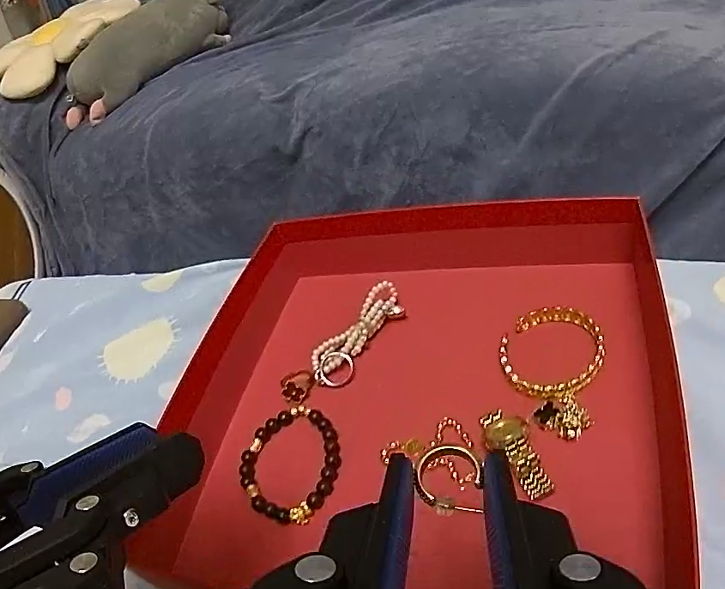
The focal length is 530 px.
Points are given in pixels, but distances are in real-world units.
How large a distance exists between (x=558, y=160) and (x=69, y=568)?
0.708m

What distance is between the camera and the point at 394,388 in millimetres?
288

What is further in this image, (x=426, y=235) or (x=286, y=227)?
(x=286, y=227)

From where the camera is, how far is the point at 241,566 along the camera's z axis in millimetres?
229

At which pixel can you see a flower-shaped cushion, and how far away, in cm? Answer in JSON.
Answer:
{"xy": [47, 47], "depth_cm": 105.8}

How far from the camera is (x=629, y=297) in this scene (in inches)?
11.07

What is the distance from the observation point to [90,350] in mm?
400

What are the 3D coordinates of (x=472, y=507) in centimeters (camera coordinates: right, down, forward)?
(4.8, 9.6, 22.2)

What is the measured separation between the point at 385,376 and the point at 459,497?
88mm

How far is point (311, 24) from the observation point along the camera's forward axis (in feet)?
3.467

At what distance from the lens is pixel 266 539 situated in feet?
0.780

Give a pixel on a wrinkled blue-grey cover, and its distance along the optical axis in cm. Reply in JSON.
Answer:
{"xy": [617, 57], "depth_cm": 60.2}

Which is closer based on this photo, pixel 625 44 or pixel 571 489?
pixel 571 489

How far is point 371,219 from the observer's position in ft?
1.110

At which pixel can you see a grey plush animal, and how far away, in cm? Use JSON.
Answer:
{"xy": [145, 47], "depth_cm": 104.2}

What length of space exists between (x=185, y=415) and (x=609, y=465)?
0.706 feet

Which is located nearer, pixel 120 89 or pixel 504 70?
pixel 504 70

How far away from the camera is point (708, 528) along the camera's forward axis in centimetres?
17.4

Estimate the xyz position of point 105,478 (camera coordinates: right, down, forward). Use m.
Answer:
(-0.072, 0.048, 0.126)

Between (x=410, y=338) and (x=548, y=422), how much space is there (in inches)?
4.02
